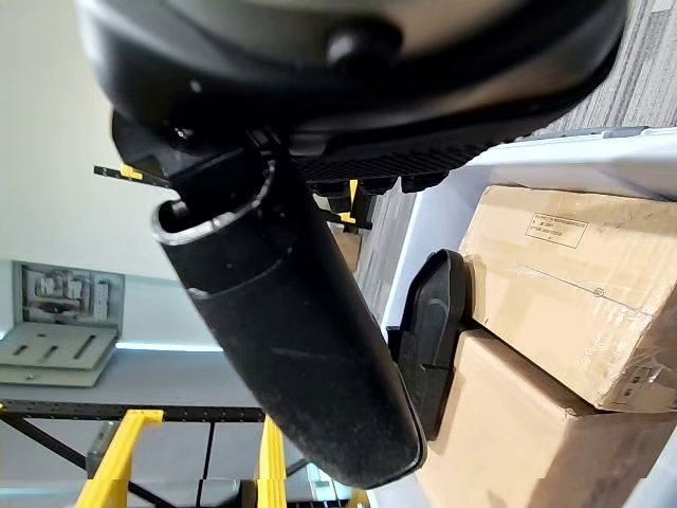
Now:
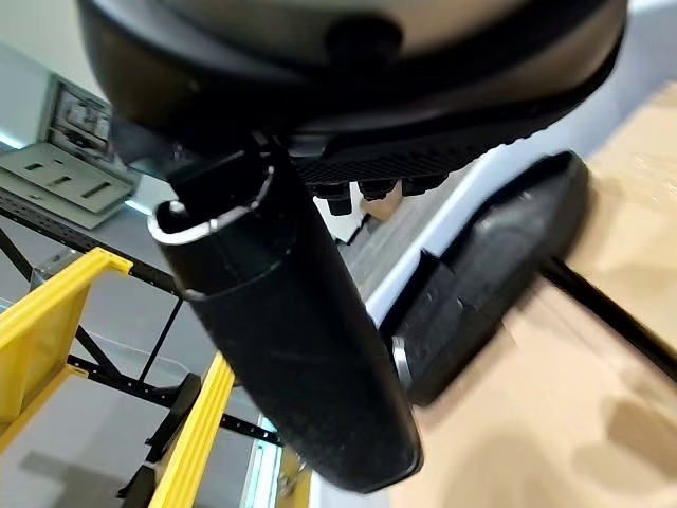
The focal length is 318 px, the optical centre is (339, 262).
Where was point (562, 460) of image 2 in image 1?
[512, 443]
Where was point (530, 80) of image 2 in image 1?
on the gripper
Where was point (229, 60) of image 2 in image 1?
on the gripper
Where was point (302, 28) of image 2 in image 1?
on the gripper
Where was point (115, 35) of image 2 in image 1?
on the gripper
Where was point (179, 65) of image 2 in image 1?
on the gripper
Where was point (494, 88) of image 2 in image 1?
on the gripper
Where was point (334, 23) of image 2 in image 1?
on the gripper
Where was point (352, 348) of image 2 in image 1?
on the gripper
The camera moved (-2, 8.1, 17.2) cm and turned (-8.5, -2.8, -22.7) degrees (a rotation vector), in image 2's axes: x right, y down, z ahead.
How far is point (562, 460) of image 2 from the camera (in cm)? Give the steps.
Same point in image 1: (512, 443)
Lens distortion: small
Without the rotation = (512, 443) rotated by (8.5, 2.8, 22.7) degrees = (447, 440)
Parallax in x = 447 − 562 = -115 px
Pixels from centre = 447 − 339 = 108 px
Depth = (focal length × move right − pixels from centre × move ahead) ÷ parallax = (318 × (-2) − 108 × 17.2) ÷ (-115) = (-636 − 1857.6) ÷ (-115) = -2493.6 ÷ (-115) = 21.7 cm
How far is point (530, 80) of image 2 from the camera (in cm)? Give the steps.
Same point in image 1: it moves with the camera, so can't triangulate
Estimated depth ≈ 5.2 cm
